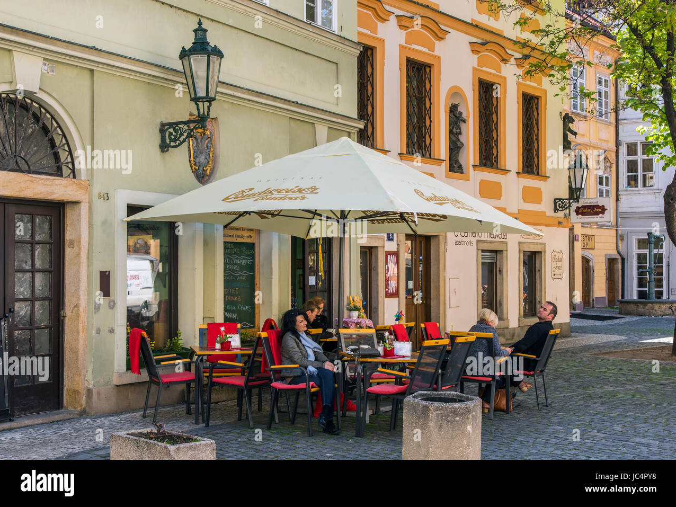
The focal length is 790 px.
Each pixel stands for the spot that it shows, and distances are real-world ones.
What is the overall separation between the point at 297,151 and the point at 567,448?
646 centimetres

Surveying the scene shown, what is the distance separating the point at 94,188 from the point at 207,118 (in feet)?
5.44

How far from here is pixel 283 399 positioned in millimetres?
10290

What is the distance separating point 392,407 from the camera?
325 inches

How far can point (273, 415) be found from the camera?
8.31 meters

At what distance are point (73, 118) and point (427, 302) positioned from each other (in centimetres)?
933

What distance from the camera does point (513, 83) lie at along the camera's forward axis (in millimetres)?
18685

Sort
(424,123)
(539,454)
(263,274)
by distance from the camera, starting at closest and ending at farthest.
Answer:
(539,454) → (263,274) → (424,123)

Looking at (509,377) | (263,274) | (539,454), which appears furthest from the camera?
(263,274)

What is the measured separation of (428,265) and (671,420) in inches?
313

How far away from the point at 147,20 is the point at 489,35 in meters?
10.3

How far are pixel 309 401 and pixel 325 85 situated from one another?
6.30 metres

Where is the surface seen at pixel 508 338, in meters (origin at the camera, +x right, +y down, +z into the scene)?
(3.93, 1.95, 18.29)

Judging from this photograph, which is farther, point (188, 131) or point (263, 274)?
point (263, 274)

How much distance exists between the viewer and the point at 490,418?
350 inches

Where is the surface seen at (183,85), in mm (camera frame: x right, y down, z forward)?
(-1955, -2133, 10064)

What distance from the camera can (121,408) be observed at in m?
9.15

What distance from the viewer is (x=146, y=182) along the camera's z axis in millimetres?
9580

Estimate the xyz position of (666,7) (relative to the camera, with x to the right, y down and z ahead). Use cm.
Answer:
(570, -427, 1377)

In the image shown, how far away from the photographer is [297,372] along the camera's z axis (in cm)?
824

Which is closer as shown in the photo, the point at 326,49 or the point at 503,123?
the point at 326,49
